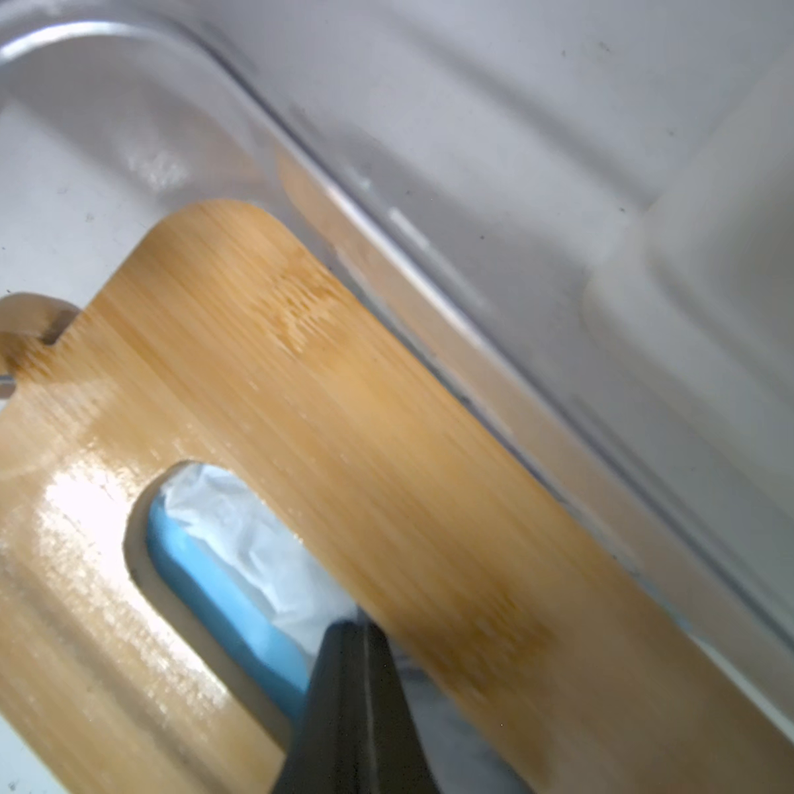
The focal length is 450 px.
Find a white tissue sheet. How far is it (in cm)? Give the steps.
Position in the image: (214, 505)
Edge pixels: (178, 470), (327, 626)
Span in the image = sqrt((327 - 178)^2 + (626 - 470)^2) = 216 px
Actual span ≈ 4.2 cm
Distance from the camera = focal length * actual span / span in the image = 450 * 4.2 / 216 = 8.8 cm
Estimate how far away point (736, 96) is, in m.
0.14
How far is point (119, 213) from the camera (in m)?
0.16
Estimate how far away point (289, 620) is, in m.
0.09
